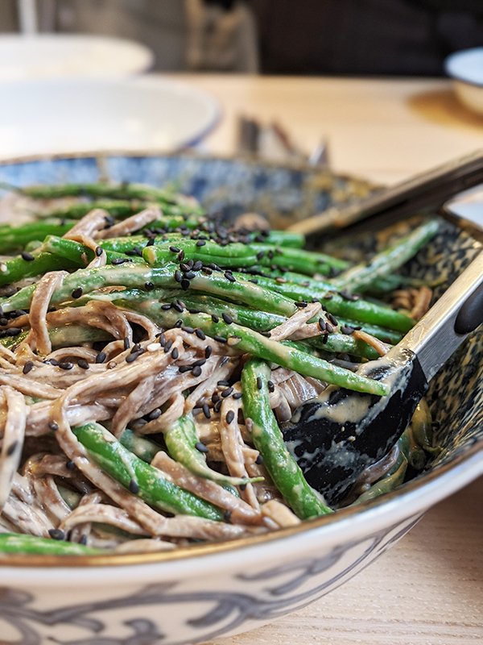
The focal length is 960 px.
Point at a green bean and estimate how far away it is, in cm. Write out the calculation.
Location: (259, 347)
Edge pixels: (114, 301), (385, 391)
Span in the image = √((385 - 114)² + (391 - 301)²) = 286 px
Real span ≈ 9.5 cm
Distance = focal length · real span / span in the image = 960 · 9.5 / 286 = 31.9 cm
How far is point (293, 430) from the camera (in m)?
0.321
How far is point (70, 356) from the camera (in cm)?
32.4
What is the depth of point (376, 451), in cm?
33.0
